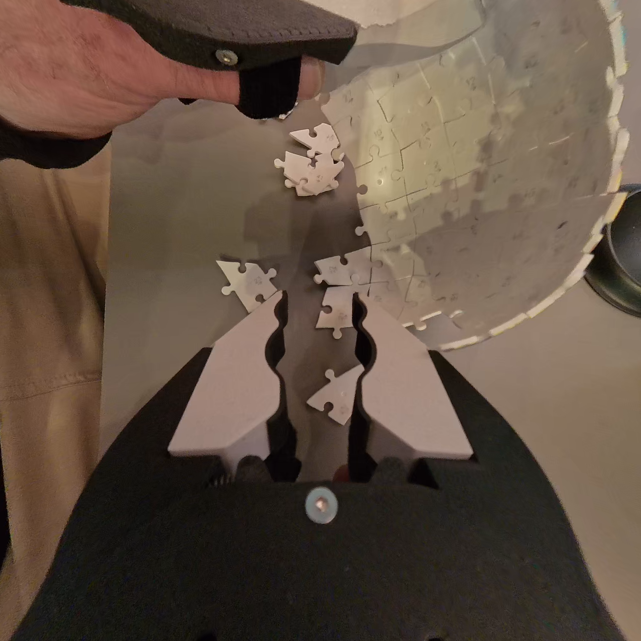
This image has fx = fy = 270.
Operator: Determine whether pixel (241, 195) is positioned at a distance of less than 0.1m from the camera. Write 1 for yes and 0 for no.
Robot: 0
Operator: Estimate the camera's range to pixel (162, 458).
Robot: 0.061m.
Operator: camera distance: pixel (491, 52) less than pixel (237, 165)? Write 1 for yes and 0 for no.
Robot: 1
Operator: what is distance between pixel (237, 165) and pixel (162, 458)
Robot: Close to 0.194m.
